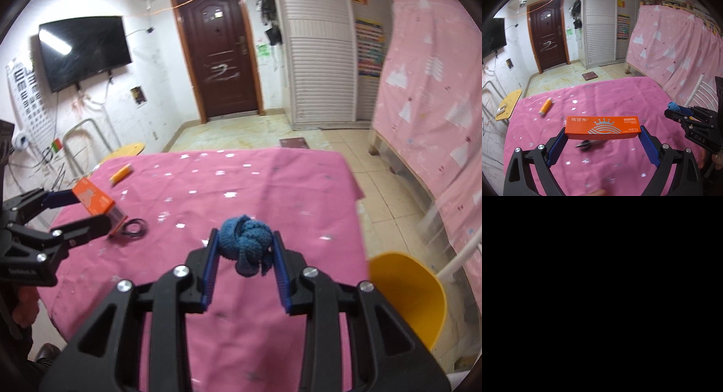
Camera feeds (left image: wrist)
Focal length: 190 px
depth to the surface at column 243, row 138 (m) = 1.99
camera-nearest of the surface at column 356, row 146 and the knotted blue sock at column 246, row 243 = knotted blue sock at column 246, row 243
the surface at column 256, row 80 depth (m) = 2.08
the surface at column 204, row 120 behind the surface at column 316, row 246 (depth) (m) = 2.34
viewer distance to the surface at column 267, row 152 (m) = 0.30
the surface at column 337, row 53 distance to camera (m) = 1.28
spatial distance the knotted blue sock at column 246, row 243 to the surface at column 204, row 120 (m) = 2.68
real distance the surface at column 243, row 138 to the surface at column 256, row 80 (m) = 0.85
